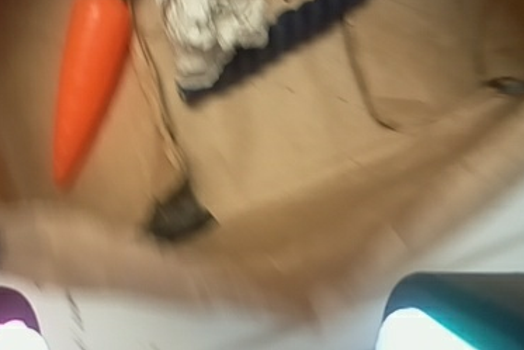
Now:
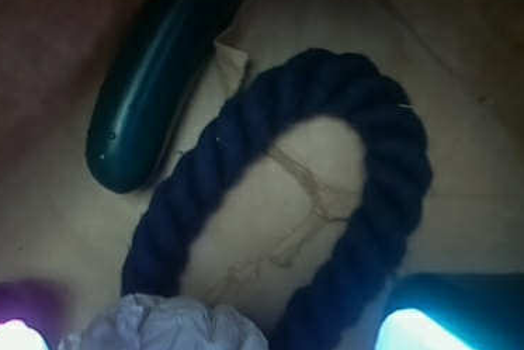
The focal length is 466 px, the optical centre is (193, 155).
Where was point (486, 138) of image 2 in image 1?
out of view
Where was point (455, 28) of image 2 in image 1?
out of view
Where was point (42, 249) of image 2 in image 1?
out of view
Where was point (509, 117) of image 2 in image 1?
out of view
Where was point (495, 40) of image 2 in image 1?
out of view
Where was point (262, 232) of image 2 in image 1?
out of view
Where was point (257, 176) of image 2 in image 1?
out of view
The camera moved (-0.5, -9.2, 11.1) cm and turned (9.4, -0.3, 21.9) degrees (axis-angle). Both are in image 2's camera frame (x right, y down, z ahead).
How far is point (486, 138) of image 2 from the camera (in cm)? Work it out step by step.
Match in image 1: out of view, so can't triangulate
Depth by eye: about 15.1 cm
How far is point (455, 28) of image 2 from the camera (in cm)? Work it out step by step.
Match in image 1: out of view, so can't triangulate
Depth by eye: about 15.3 cm
